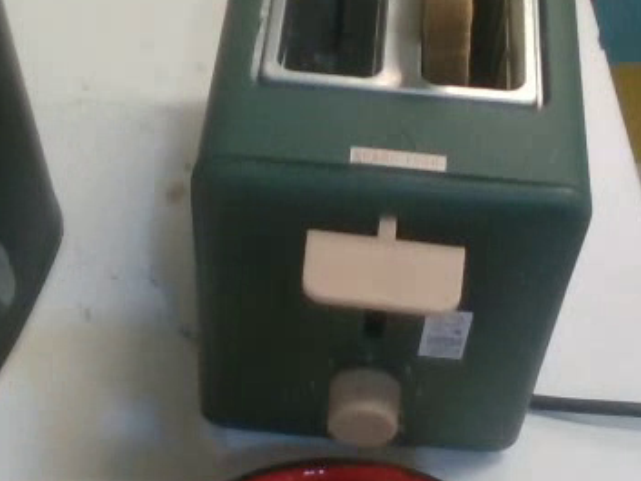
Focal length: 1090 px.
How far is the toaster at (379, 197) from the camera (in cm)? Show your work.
True size ~ 12.5 cm
Edges: (191, 197), (589, 197)
Apparent size = 589 - 191 = 398 px
Depth = focal length * true size / apparent size = 1090 * 12.5 / 398 = 34.2 cm
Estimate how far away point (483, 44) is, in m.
0.430
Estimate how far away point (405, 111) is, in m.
0.353
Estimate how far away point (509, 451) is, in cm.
46.7
